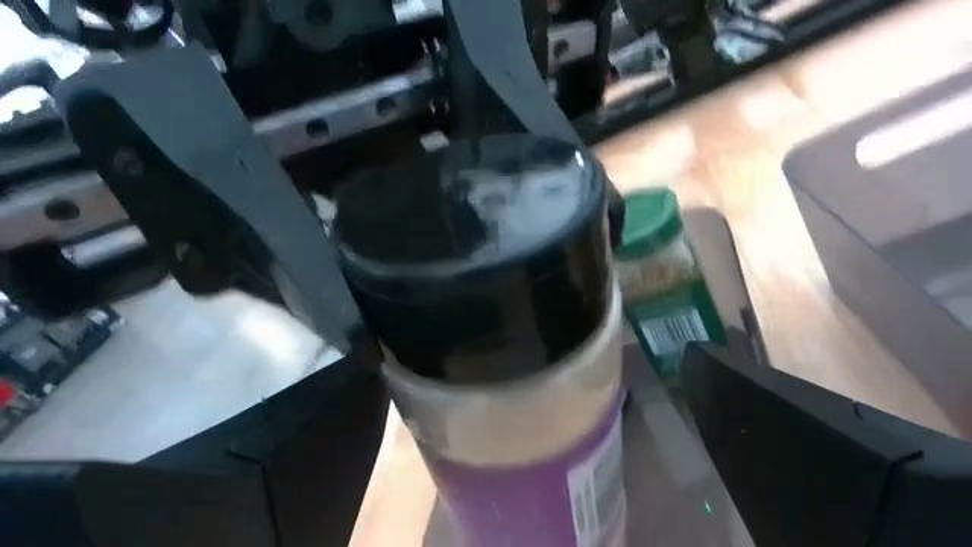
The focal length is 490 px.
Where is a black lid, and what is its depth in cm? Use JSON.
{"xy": [471, 236], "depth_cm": 6.7}
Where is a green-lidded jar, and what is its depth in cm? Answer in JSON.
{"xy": [670, 304], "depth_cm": 24.2}
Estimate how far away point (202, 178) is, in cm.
9.2
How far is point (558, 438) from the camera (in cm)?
8.3
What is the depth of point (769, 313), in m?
0.29
